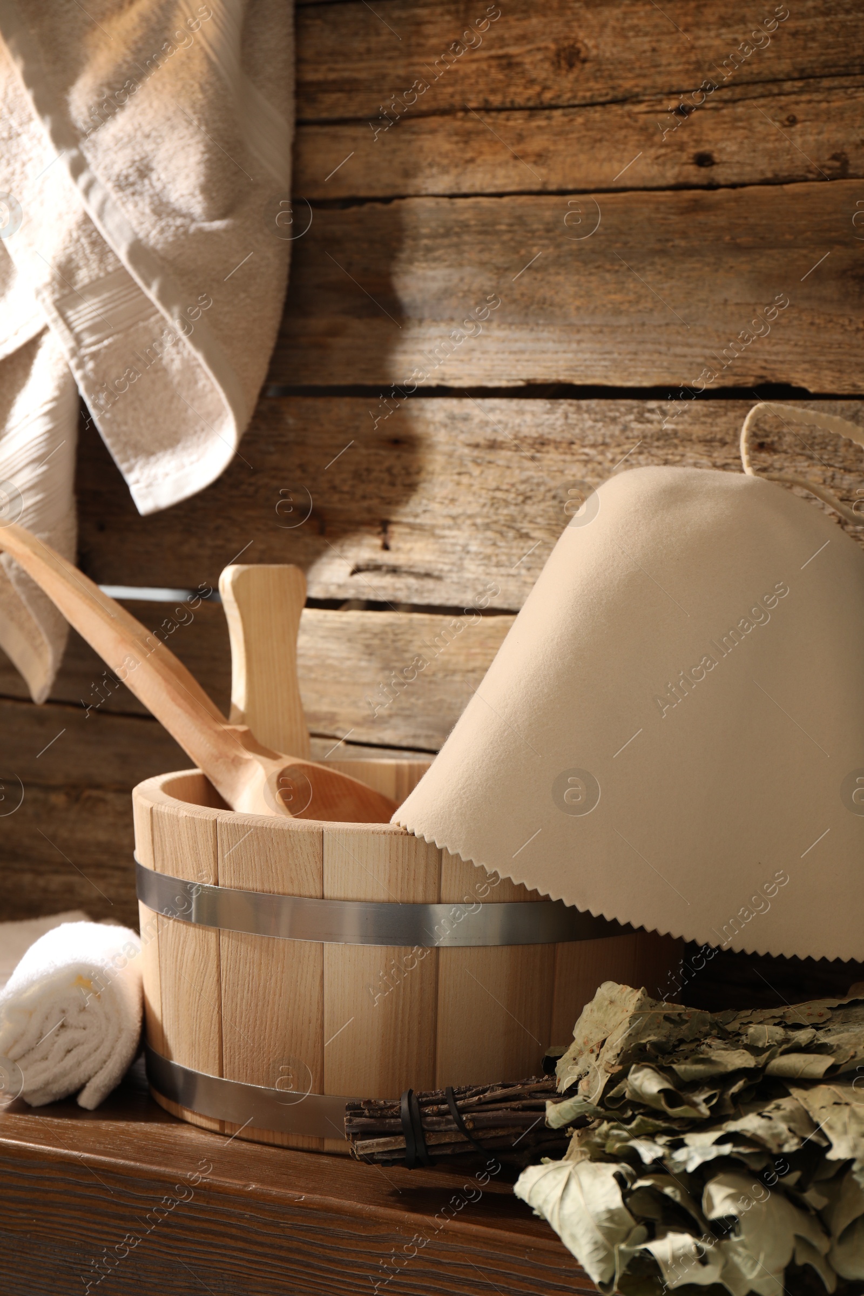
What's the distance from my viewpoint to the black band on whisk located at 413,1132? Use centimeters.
73.1

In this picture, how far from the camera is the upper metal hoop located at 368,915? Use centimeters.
74.5

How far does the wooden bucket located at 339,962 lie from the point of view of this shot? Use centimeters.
75.1

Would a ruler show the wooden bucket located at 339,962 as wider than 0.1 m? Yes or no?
Yes

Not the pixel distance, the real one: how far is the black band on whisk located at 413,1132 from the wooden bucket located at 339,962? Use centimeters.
8.5

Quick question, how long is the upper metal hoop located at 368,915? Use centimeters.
23.2

